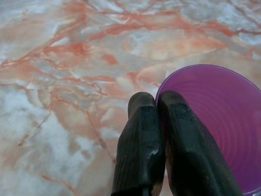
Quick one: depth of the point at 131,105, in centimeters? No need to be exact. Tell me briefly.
Relative to the camera, the point at 131,105 sits at a depth of 9 cm.
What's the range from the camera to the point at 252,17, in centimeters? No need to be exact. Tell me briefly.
Relative to the camera, the point at 252,17 sits at a depth of 37 cm.
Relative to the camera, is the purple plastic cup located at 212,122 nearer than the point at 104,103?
yep
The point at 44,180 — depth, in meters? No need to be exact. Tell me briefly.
In camera coordinates, the point at 44,180 has a depth of 0.14 m.
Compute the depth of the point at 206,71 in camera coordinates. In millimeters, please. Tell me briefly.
From where the picture was taken, the point at 206,71 is about 118 mm away.
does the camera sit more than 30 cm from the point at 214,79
nope
